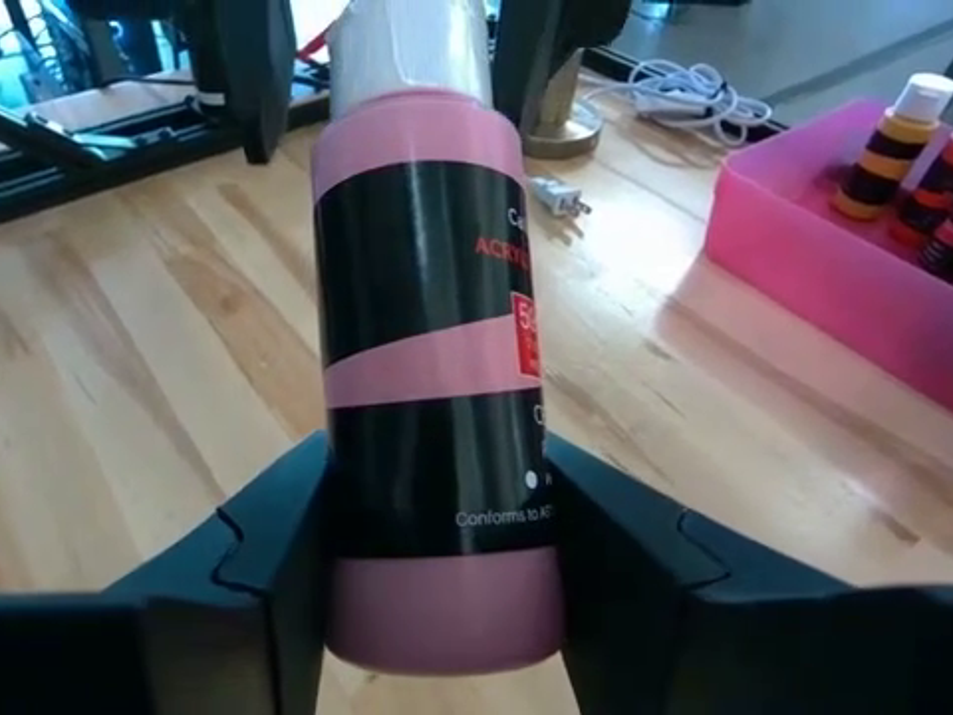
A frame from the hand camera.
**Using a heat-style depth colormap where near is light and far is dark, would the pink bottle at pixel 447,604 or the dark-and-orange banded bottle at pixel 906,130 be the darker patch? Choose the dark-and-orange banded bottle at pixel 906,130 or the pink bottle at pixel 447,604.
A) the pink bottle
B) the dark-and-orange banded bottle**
B

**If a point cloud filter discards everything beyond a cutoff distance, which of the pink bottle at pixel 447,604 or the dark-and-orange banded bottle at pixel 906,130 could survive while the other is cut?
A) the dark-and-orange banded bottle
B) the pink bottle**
B

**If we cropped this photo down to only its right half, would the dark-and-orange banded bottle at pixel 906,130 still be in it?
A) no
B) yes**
B

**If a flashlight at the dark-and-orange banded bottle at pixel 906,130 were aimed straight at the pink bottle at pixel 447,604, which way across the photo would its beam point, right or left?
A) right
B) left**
B

